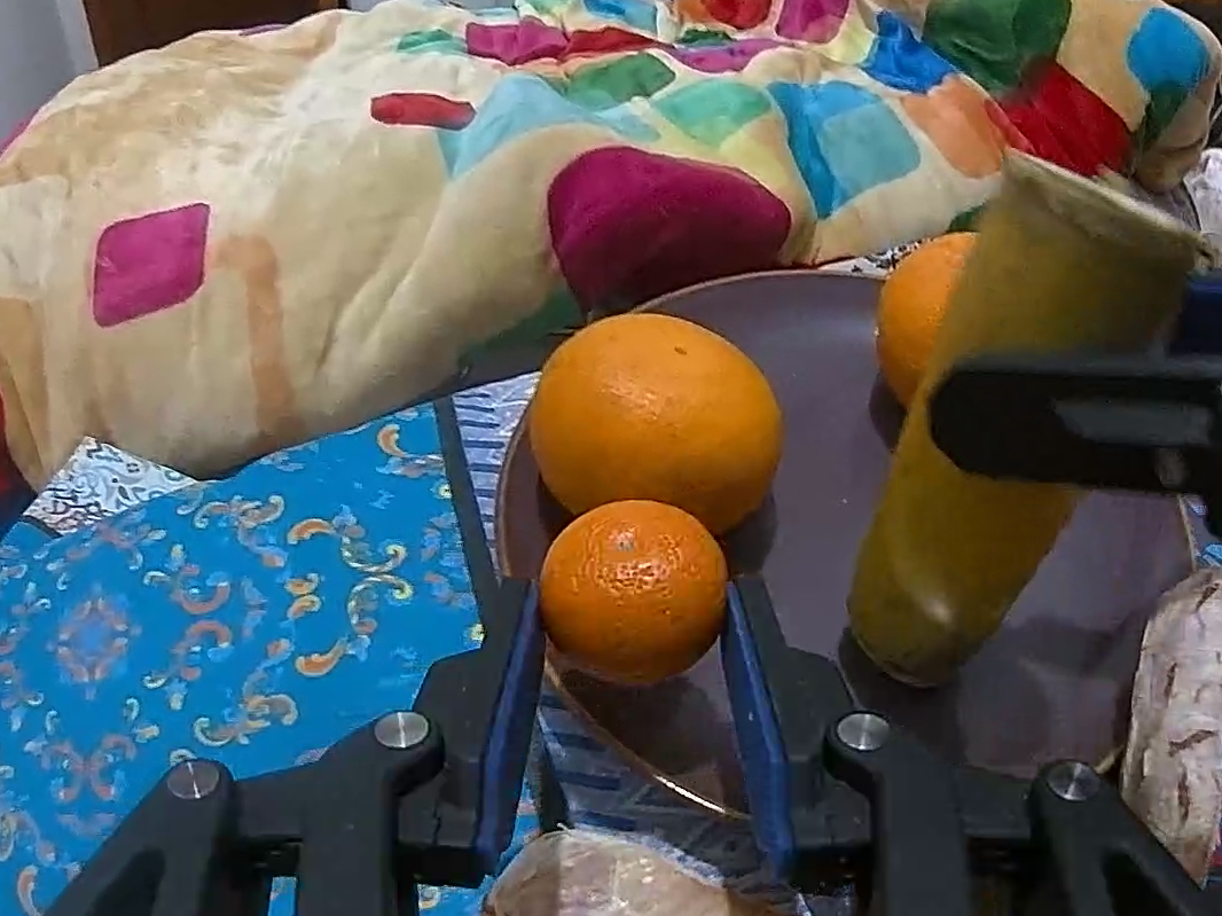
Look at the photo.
For a robot that picked up the brown plate @ (x=1044, y=691), which way would it carry it to reach the small orange @ (x=631, y=582), left or right in the frame?
left
Check this for me: is the small orange @ (x=631, y=582) narrower than 0.01m? Yes or no?
No.
